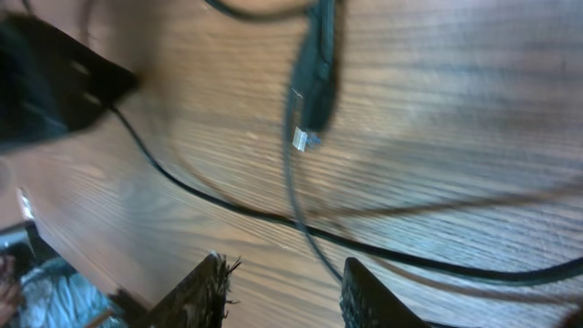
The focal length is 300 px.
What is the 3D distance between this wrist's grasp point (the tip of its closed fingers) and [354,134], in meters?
0.084

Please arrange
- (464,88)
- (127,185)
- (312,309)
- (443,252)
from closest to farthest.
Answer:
(464,88), (443,252), (312,309), (127,185)

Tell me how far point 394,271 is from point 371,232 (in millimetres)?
24

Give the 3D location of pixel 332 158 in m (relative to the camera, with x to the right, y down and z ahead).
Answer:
(0.024, -0.002, 0.165)

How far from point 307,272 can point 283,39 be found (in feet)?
0.490

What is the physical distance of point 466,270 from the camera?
0.456 feet

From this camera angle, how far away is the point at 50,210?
57.0cm

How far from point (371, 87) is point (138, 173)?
26.3cm

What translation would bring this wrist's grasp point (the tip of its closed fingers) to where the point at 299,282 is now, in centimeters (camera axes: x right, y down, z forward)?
(0.8, 5.1, 11.5)

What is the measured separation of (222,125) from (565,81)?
0.179 metres

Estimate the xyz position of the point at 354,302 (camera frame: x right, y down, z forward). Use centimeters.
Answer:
(1.8, 3.7, 7.9)

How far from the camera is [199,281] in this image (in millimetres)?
72

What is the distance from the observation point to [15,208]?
69.8 centimetres

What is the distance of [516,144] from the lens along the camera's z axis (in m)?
0.114

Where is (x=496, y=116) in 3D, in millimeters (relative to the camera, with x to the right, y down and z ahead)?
(82, -18, 115)

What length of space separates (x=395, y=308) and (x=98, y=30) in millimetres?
329

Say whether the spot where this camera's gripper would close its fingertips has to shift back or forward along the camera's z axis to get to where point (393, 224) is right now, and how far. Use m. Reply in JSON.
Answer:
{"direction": "forward", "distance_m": 0.060}

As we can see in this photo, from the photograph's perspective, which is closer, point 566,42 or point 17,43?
point 566,42

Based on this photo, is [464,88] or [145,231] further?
[145,231]

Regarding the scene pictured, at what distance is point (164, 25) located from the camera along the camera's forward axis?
0.216 meters

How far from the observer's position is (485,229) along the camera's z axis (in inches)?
5.09

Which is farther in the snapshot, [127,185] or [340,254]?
[127,185]

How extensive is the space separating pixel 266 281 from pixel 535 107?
0.656ft

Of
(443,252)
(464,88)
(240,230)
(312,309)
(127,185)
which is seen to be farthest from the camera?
(127,185)

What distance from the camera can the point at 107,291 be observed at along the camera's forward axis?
1.622ft

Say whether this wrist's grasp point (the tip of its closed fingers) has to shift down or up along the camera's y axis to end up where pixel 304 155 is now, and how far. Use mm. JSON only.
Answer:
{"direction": "up", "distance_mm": 39}

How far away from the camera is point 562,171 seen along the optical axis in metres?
0.108
